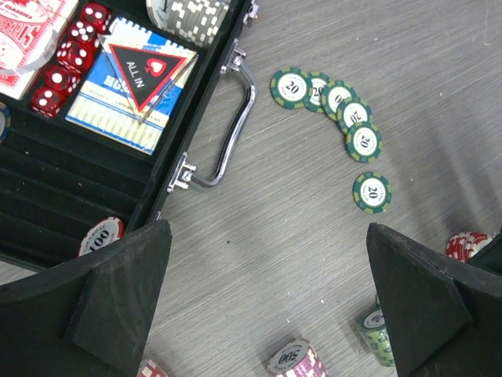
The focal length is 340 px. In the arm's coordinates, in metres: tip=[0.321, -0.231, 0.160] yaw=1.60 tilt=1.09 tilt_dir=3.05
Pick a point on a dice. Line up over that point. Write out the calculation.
Dice: pixel (48, 100)
Going straight down, the gripper lands at: (229, 244)
Error right in the image ≈ -0.137 m
Error up in the image ≈ 0.099 m
Image right, in the arm's axes = (cos(yaw), sin(yaw)) = (cos(1.60), sin(1.60)) = (-0.029, 1.000)
Image up, in the arm's axes = (-sin(yaw), cos(yaw)) = (-1.000, -0.029)
Move = error right * image right + error up * image up = -0.137 * (-0.029, 1.000) + 0.099 * (-1.000, -0.029) = (-0.095, -0.140) m
Target = tip + move = (0.321, -0.231) + (-0.095, -0.140) = (0.226, -0.371) m
Distance to move = sqrt((-0.095)^2 + (-0.140)^2) = 0.169 m
Lined up to begin with (within 0.02 m)? 0.169 >= 0.02, so no
